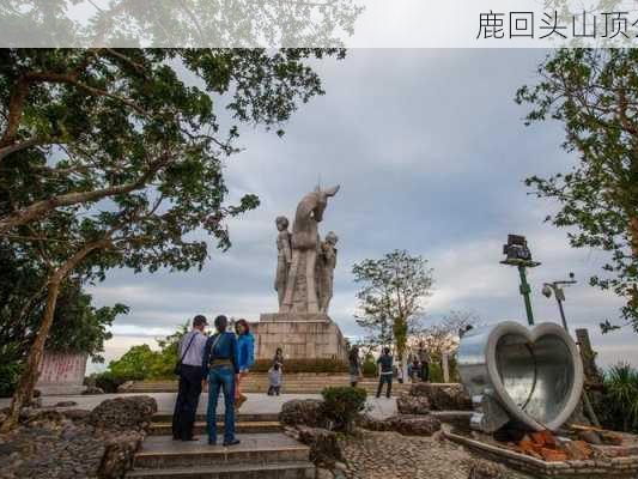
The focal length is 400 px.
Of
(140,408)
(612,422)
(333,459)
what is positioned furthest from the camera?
(612,422)

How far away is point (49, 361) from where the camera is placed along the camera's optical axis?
570 inches

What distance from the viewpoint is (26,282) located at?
10.3m

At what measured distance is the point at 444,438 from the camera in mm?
7311

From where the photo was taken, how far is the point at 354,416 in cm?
699

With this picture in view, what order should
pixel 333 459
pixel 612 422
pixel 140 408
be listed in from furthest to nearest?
1. pixel 612 422
2. pixel 140 408
3. pixel 333 459

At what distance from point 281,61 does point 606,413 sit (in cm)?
1141

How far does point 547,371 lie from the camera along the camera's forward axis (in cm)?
830

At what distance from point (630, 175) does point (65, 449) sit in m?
9.42

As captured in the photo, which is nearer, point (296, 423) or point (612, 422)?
point (296, 423)

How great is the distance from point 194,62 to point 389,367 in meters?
8.94

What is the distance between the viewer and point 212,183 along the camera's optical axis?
29.6 feet

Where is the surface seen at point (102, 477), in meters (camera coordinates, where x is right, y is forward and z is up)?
(-2.23, 4.24, -2.45)

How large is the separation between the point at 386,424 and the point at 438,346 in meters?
24.8

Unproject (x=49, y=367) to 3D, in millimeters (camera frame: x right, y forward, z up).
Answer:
(-9450, 14505, -4484)

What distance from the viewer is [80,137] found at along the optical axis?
7178 mm

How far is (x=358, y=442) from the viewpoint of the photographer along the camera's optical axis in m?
6.60

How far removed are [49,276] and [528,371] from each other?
1068 cm

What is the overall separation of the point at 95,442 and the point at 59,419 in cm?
185

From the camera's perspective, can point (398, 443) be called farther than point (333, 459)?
Yes

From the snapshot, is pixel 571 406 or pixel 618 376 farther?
pixel 618 376

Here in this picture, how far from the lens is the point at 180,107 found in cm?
565

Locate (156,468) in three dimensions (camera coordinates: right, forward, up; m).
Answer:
(-1.80, 4.54, -2.54)
